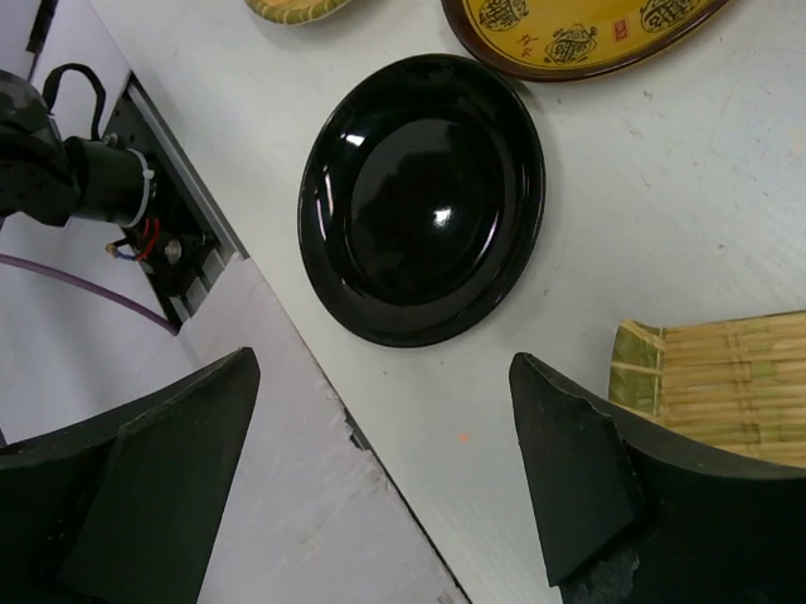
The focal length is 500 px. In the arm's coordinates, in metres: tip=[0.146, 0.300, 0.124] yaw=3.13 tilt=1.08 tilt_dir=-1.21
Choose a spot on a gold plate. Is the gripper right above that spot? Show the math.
Gold plate: at (538, 40)
Going straight down, the gripper lands at: (517, 359)
Error right in the image ≈ 0.018 m
Error up in the image ≈ 0.148 m
Image right, in the arm's axes = (cos(yaw), sin(yaw)) = (cos(3.13), sin(3.13)) = (-1.000, 0.012)
Image up, in the arm's axes = (-sin(yaw), cos(yaw)) = (-0.012, -1.000)
Move = error right * image right + error up * image up = 0.018 * (-1.000, 0.012) + 0.148 * (-0.012, -1.000) = (-0.020, -0.148) m
New position = tip + move = (0.146, 0.300) + (-0.020, -0.148) = (0.126, 0.152) m
Length of the move = sqrt((-0.020)^2 + (-0.148)^2) = 0.149 m
Lined up (within 0.02 m)? 0.149 >= 0.02, so no
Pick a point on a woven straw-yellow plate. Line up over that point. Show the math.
Woven straw-yellow plate: at (723, 384)
Going straight down, the gripper lands at: (517, 359)
Error right in the image ≈ 0.085 m
Error up in the image ≈ -0.007 m
Image right, in the arm's axes = (cos(yaw), sin(yaw)) = (cos(3.13), sin(3.13)) = (-1.000, 0.012)
Image up, in the arm's axes = (-sin(yaw), cos(yaw)) = (-0.012, -1.000)
Move = error right * image right + error up * image up = 0.085 * (-1.000, 0.012) + (-0.007) * (-0.012, -1.000) = (-0.085, 0.008) m
New position = tip + move = (0.146, 0.300) + (-0.085, 0.008) = (0.061, 0.308) m
Length of the move = sqrt((-0.085)^2 + 0.008^2) = 0.085 m
Already lined up (within 0.02 m)? 0.085 >= 0.02, so no
